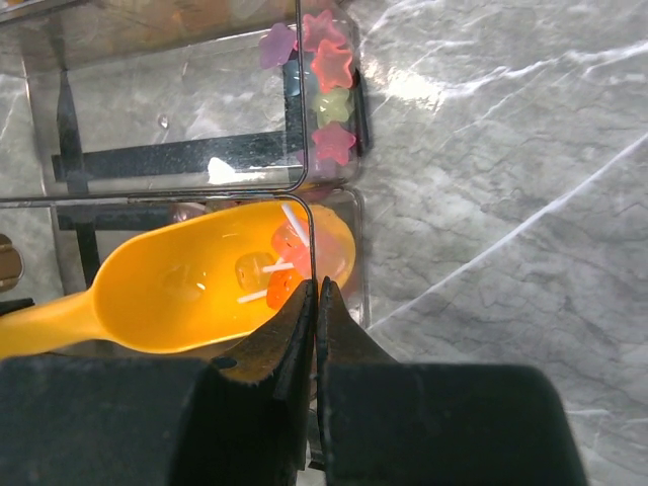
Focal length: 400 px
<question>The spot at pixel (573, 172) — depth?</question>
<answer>Somewhere near 0.156 metres.</answer>
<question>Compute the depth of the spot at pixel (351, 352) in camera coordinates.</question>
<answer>Looks like 0.081 metres.</answer>
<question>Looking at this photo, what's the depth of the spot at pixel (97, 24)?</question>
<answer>It's roughly 0.199 metres from the lens.</answer>
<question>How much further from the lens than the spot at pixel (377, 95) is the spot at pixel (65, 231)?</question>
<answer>That's about 0.091 metres.</answer>
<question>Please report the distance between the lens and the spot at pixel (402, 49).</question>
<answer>The camera is 0.171 metres from the spot at pixel (402, 49).</answer>
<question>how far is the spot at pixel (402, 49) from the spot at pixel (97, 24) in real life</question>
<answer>roughly 0.153 metres</answer>
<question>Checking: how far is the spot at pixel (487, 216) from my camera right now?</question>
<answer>It's about 0.171 metres away.</answer>
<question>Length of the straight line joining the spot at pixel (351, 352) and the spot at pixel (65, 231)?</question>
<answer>~0.266 metres</answer>
